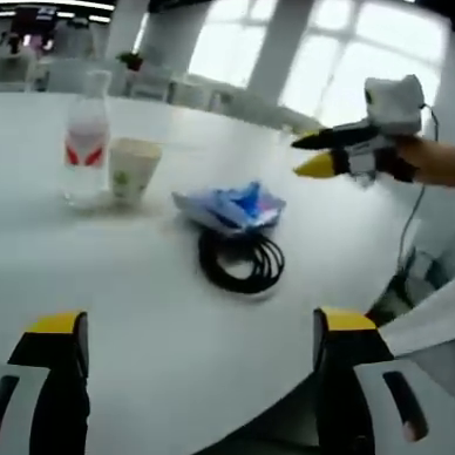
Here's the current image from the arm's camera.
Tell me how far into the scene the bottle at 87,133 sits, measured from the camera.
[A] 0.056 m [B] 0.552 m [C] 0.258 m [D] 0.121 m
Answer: C
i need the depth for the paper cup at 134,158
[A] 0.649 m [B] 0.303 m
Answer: B
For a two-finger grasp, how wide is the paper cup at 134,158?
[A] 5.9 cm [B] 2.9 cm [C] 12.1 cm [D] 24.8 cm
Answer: A
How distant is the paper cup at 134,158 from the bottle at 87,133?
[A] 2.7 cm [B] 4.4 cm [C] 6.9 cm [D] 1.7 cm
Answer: C
